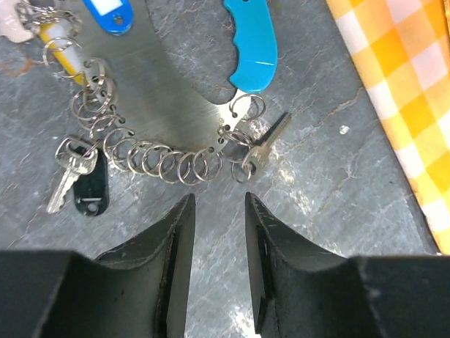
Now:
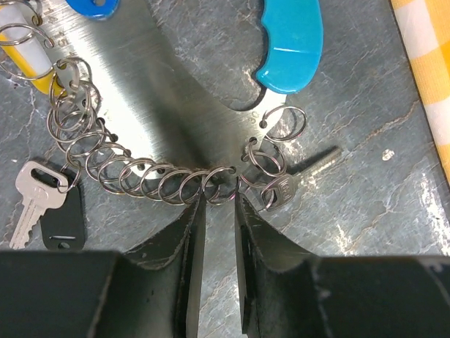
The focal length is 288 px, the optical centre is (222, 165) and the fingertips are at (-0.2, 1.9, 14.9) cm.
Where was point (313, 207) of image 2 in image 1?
[289, 173]
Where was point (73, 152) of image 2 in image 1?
[93, 132]
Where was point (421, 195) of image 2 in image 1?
[374, 162]
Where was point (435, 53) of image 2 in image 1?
[367, 50]
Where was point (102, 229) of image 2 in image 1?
[120, 194]
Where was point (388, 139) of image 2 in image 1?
[342, 117]
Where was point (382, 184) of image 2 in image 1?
[342, 153]
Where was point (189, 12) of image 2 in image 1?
[187, 25]
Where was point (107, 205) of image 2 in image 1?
[124, 175]
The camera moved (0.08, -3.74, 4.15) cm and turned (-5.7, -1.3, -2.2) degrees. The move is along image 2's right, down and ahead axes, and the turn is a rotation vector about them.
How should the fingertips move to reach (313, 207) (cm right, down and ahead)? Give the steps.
Same point in image 1: (289, 173)
Lens distortion: small
Corrected for the turn = (289, 173) rotated by (5.7, 1.3, 2.2) degrees = (296, 147)
Parallax in y = 147 - 207 = -60 px
Pixels from centre = 147 - 165 = -18 px
Depth = (focal length * move down - pixels from centre * move ahead) / parallax = (288 * (-3.74) - (-18) * 4.15) / (-60) = (-1077.12 - (-74.7)) / (-60) = -1002.42 / (-60) = 16.7 cm
Right of the camera = (x - centre x) * depth / focal length = (313 - 222) * 16.7 / 288 = 5.3 cm
Down from the camera = (y - centre y) * depth / focal length = (207 - 165) * 16.7 / 288 = 2.4 cm
From the fingertips = (right, down, depth) - fingertips = (5.3, 2.4, 16.7) - (-0.2, 1.9, 14.9) = (5.5, 0.5, 1.8) cm
Would the fingertips close on that exact spot? no
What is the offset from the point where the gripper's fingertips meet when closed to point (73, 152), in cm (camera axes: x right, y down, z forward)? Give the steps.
Same point in image 1: (93, 132)
Lens distortion: small
Corrected for the turn = (93, 132) rotated by (5.7, 1.3, 2.2) degrees = (101, 98)
Parallax in y = 98 - 152 = -54 px
Pixels from centre = 98 - 165 = -67 px
Depth = (focal length * move down - pixels from centre * move ahead) / parallax = (288 * (-3.74) - (-67) * 4.15) / (-54) = (-1077.12 - (-278.05)) / (-54) = -799.07 / (-54) = 14.8 cm
Right of the camera = (x - centre x) * depth / focal length = (73 - 222) * 14.8 / 288 = -7.7 cm
Down from the camera = (y - centre y) * depth / focal length = (152 - 165) * 14.8 / 288 = -0.7 cm
From the fingertips = (right, down, depth) - fingertips = (-7.7, -0.7, 14.8) - (-0.2, 1.9, 14.9) = (-7.5, -2.6, -0.1) cm
Would the fingertips close on that exact spot? no
